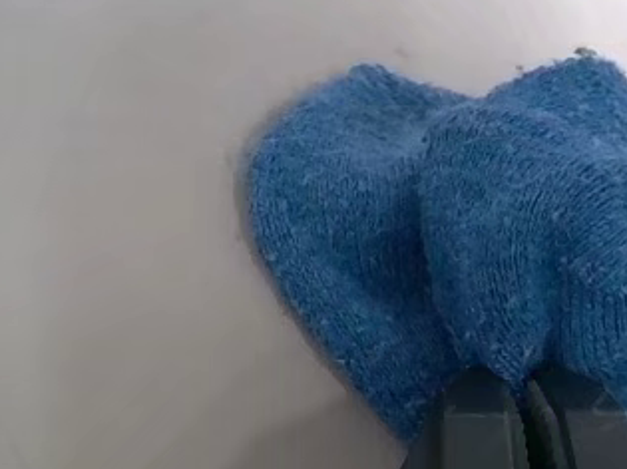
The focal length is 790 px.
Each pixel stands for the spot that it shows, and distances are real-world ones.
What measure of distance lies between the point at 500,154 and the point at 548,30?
0.366 feet

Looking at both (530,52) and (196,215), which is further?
(530,52)

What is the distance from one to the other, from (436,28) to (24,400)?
0.383 ft

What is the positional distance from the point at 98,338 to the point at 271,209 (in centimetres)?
3.1

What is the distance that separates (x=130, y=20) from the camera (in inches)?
4.44

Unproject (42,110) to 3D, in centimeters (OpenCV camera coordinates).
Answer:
(-3.0, -1.4, 9.6)

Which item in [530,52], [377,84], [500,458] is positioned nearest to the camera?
[500,458]

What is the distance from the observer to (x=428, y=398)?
0.100 meters

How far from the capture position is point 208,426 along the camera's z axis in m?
0.084

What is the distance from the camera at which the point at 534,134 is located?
0.330 ft

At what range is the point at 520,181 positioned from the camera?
0.097 m

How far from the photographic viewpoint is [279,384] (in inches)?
3.61

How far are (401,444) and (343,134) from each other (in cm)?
4.8

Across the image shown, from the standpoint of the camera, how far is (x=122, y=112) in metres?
0.103

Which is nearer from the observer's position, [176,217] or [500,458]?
[500,458]

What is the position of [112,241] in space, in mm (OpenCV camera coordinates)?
(-22, 1, 91)

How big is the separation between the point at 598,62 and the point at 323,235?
0.163 feet

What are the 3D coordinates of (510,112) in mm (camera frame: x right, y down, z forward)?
(26, -16, 104)

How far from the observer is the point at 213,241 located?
99 mm

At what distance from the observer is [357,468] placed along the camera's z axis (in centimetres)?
9.0

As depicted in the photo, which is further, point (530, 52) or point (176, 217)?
point (530, 52)

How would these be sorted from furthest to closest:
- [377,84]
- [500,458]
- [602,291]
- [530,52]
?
[530,52], [377,84], [602,291], [500,458]
